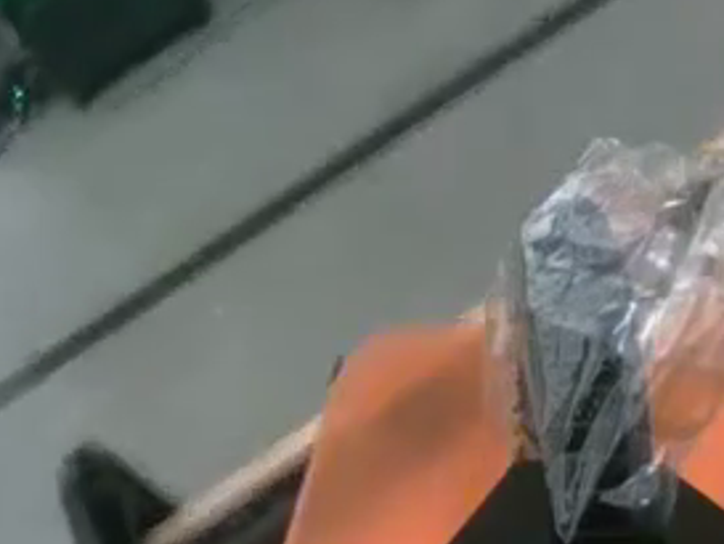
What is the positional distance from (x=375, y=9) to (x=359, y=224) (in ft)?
2.653

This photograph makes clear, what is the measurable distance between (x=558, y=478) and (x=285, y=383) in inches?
60.69

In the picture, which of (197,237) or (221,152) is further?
(221,152)

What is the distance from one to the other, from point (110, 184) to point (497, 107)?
41.37 inches

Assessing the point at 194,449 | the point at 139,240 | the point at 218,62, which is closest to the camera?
the point at 194,449

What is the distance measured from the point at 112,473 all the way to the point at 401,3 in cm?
214.4

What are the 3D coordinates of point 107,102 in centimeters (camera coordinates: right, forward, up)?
(-70.4, 264.1, 47.6)

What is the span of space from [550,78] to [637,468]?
1.866m

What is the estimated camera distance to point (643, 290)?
8.2 centimetres

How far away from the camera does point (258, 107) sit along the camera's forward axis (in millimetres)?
2272

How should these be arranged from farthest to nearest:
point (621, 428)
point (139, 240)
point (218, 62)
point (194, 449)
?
point (218, 62)
point (139, 240)
point (194, 449)
point (621, 428)

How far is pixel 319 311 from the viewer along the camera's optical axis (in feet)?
5.530

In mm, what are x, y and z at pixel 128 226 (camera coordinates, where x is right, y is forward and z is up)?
(-540, 2181, 102)

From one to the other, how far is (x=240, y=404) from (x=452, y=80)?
0.887 meters

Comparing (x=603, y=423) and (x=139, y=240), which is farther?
(x=139, y=240)

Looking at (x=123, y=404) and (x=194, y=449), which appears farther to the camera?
(x=123, y=404)

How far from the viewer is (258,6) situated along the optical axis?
2632 millimetres

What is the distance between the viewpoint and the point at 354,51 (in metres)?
2.253

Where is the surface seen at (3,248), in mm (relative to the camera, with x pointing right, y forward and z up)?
(-890, 2373, 54)

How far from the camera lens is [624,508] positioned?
7.8cm

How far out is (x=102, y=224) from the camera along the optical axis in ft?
7.361

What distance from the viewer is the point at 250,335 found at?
1.728 m

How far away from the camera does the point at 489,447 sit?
0.773ft
